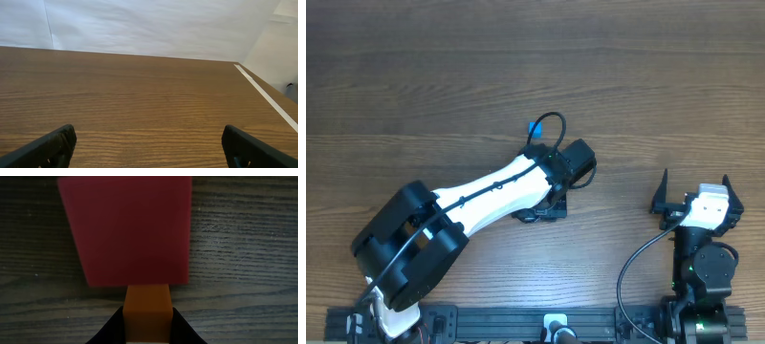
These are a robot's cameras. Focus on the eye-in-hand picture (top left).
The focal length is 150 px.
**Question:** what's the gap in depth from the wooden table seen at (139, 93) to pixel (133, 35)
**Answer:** 0.165 m farther.

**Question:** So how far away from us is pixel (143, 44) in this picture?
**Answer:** Roughly 0.608 m.

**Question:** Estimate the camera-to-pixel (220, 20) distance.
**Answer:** The depth is 0.596 m.

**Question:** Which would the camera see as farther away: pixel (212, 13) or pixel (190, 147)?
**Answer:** Pixel (212, 13).

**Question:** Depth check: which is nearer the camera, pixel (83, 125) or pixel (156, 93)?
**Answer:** Looks like pixel (83, 125).

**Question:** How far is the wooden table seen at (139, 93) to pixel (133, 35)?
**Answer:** ~0.271 m

